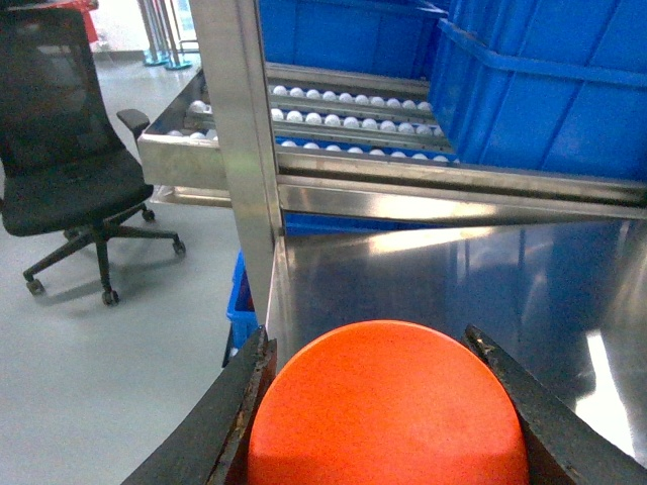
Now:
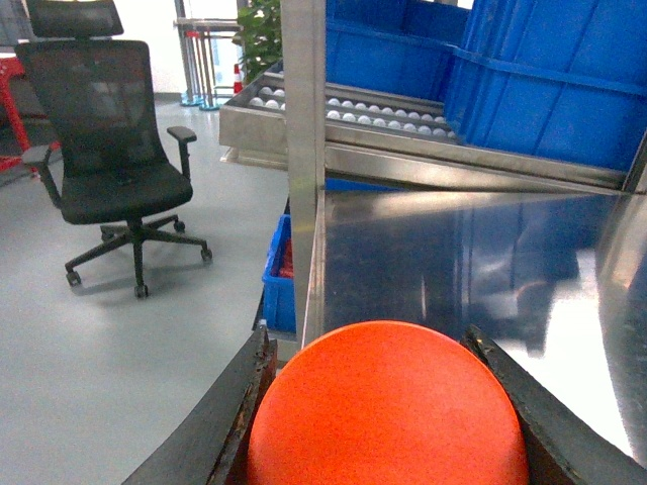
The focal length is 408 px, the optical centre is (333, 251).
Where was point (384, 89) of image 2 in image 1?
[357, 68]
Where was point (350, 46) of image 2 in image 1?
[312, 18]
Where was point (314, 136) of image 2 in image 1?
[262, 175]
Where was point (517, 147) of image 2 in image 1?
[520, 158]
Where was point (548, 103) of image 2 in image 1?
[561, 105]
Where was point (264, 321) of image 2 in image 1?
[236, 350]
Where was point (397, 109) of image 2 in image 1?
[373, 95]
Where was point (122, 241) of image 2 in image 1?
[85, 242]
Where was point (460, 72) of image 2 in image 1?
[448, 54]
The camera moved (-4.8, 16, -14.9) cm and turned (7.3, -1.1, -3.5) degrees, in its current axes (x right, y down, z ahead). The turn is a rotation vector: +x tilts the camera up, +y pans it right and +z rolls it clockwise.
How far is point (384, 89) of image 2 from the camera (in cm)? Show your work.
Match in image 1: (357, 68)
Lens distortion: small
Without the rotation = (357, 68) rotated by (-7.3, 1.1, 3.5) degrees = (373, 129)
Disparity in y = 129 - 89 = 40 px
Pixels from centre = 129 - 251 = -122 px
Depth = (focal length × move down - pixels from centre × move ahead) / disparity = (408 × 16 - (-122) × (-14.9)) / 40 = (6528 - 1817.8) / 40 = 4710.2 / 40 = 117.8 cm
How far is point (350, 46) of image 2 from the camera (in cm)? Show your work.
Match in image 1: (312, 18)
Lens distortion: small
Without the rotation = (312, 18) rotated by (-7.3, 1.1, 3.5) degrees = (333, 82)
Disparity in y = 82 - 46 = 36 px
Pixels from centre = 82 - 251 = -169 px
Depth = (focal length × move down - pixels from centre × move ahead) / disparity = (408 × 16 - (-169) × (-14.9)) / 36 = (6528 - 2518.1) / 36 = 4009.9 / 36 = 111.4 cm
